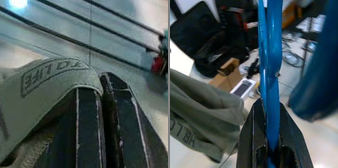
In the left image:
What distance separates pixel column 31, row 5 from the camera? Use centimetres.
I'd estimate 103.4 cm.

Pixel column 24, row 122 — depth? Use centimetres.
About 10.8 cm.

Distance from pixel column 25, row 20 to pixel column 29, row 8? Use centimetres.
Best guess: 6.6 cm.

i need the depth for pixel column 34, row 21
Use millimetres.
Somewhere near 1012 mm.

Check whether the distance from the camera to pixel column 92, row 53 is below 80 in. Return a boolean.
True

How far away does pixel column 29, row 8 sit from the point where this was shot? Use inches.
About 40.4 in.

